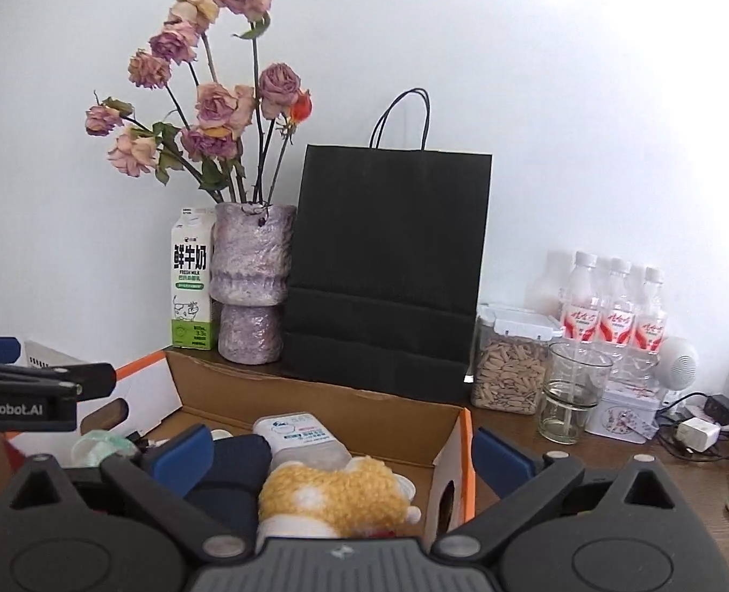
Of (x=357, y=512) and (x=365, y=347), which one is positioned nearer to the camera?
(x=357, y=512)

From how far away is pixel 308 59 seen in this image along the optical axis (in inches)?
23.71

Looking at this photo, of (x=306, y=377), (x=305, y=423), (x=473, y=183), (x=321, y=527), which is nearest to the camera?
(x=321, y=527)

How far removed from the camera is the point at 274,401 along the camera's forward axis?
38.7 cm

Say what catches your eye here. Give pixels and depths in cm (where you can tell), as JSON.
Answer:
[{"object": "white bottle", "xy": [299, 438], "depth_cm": 32.0}, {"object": "seed jar", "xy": [509, 371], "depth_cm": 49.4}, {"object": "yellow plush toy", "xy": [337, 494], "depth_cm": 23.4}, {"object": "glass", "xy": [571, 392]}]

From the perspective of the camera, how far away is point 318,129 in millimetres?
617

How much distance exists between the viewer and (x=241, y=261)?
55.0cm

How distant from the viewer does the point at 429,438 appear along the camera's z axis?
0.36m

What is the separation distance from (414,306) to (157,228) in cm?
55.0

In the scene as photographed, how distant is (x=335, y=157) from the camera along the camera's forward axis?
52.5cm

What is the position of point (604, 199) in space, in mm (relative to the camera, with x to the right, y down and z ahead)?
(370, -157, 524)

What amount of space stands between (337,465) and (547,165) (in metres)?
0.51

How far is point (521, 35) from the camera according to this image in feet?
1.68

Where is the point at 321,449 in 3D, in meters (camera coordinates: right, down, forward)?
(-0.034, 0.123, 0.306)

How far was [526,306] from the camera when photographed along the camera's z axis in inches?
23.00

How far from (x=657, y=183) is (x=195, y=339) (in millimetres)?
804

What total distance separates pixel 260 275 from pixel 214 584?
1.765 ft

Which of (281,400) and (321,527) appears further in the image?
(281,400)
